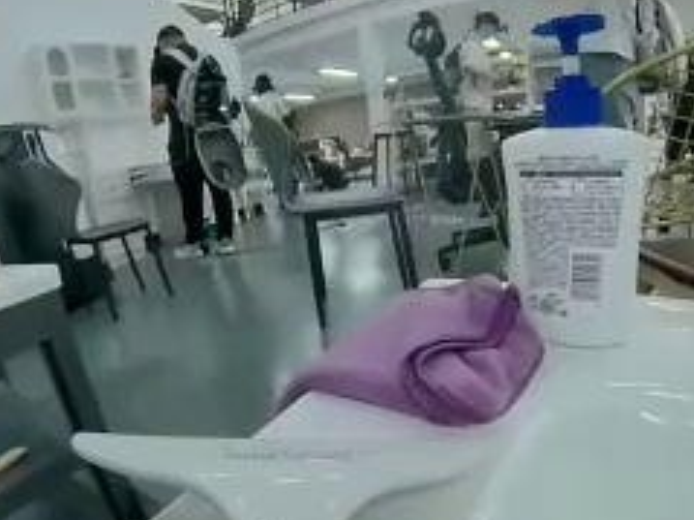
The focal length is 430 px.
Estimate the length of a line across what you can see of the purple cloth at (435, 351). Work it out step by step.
Actual span ~ 11.5 cm
Edges: (326, 351), (544, 351)
Span in the image = 544 - 326 = 218 px
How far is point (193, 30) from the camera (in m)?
3.914
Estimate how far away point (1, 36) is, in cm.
237.1
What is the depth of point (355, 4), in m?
4.651
